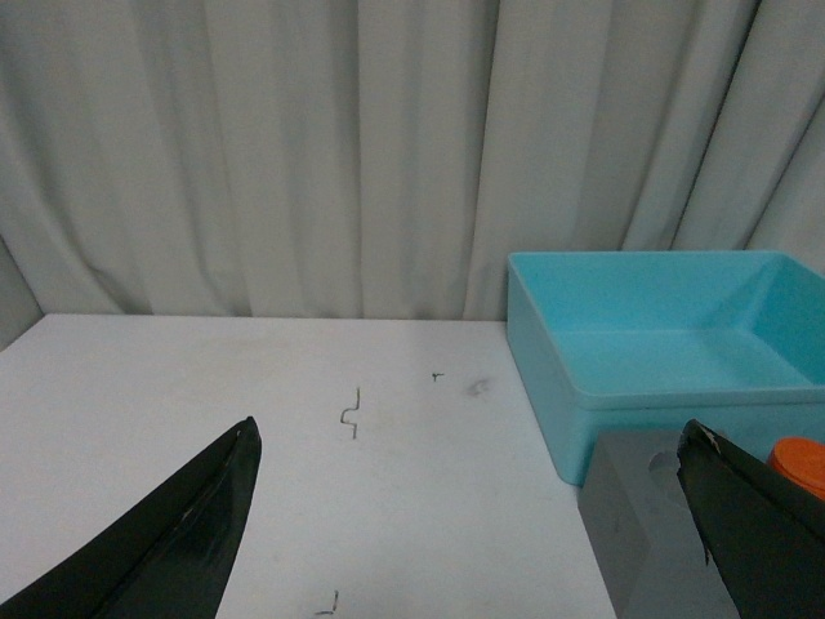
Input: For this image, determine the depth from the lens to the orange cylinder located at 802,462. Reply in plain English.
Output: Approximately 330 mm.
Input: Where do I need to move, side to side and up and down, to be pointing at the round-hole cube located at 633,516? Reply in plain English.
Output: Slide 119 mm to the right and 178 mm down.
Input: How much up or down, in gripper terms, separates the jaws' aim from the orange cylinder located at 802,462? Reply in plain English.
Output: Shift 177 mm down to line up.
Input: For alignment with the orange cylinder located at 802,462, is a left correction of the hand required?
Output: No.
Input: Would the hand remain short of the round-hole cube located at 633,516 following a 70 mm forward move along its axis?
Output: Yes.
